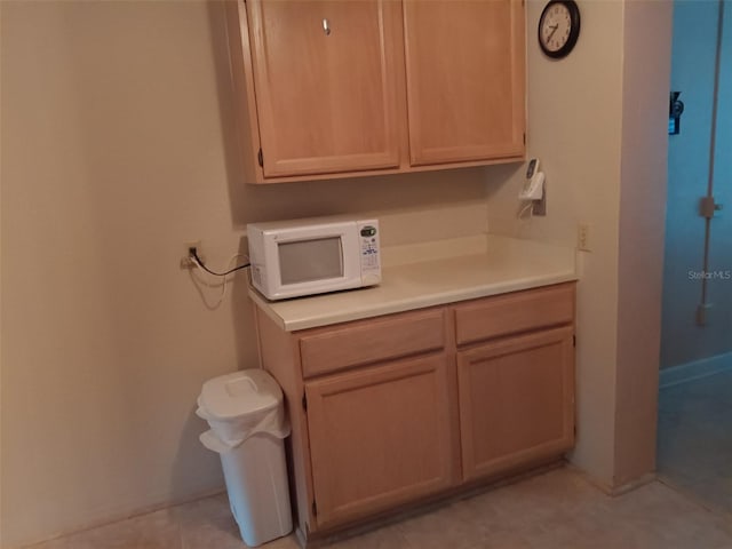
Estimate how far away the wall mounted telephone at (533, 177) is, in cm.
240.2
